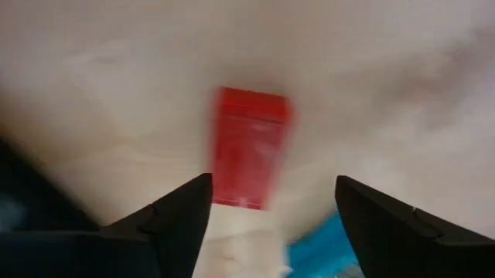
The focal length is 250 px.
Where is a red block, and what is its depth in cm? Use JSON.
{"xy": [253, 113], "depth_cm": 11.0}
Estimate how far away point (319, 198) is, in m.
0.15
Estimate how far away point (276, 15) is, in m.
0.10
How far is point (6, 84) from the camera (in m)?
0.11
